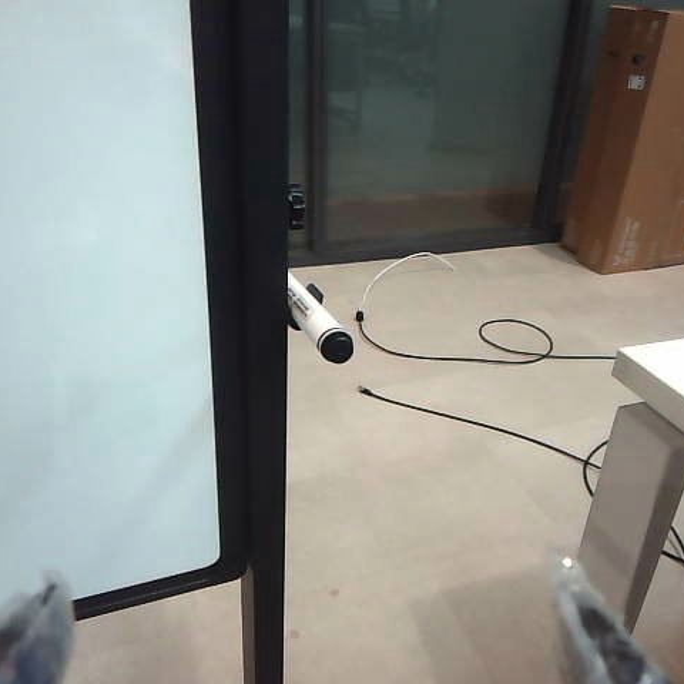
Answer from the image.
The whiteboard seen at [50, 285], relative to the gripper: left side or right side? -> The whiteboard seen at [50, 285]? left.
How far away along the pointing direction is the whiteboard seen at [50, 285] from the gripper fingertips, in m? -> Still 0.187 metres.
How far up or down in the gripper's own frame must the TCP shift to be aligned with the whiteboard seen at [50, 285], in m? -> In the tool frame, the vertical correction needed to align with the whiteboard seen at [50, 285] is 0.045 metres down.
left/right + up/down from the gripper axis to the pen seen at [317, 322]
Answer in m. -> The sideways and vertical offset from the gripper's axis to the pen seen at [317, 322] is 0.019 metres left and 0.066 metres down.
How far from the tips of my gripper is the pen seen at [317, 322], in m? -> The fingertips are 0.204 metres from the pen seen at [317, 322].
